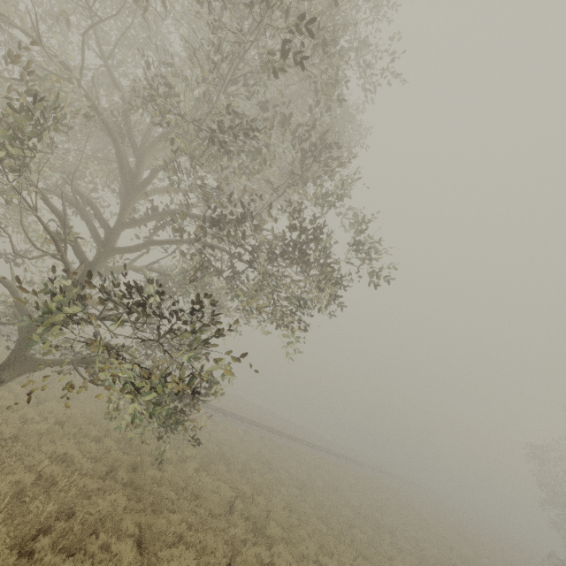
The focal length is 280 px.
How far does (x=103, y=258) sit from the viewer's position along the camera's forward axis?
29.3 feet

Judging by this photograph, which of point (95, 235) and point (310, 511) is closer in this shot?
point (95, 235)

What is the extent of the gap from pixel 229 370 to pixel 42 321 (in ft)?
11.4

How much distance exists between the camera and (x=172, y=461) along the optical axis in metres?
12.4

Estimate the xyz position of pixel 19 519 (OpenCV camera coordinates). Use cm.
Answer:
(-556, 500, 598)

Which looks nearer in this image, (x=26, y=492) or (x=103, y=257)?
(x=26, y=492)

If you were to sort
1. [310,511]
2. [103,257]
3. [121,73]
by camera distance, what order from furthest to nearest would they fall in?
[310,511] → [121,73] → [103,257]

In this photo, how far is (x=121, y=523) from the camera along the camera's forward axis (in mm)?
7297

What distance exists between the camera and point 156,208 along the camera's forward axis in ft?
30.7

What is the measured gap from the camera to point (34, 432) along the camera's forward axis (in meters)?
9.28

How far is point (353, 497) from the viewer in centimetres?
2062

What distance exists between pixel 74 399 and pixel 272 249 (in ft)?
45.8

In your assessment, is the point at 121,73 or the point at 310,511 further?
the point at 310,511

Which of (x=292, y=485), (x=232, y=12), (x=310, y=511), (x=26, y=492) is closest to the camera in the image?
(x=232, y=12)

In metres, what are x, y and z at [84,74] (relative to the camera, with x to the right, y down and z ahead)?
(-7.30, -7.65, 10.40)

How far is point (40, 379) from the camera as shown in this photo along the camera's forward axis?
13750mm

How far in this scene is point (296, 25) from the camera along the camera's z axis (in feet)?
13.8

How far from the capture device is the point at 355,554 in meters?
12.3

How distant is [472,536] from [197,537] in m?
33.4
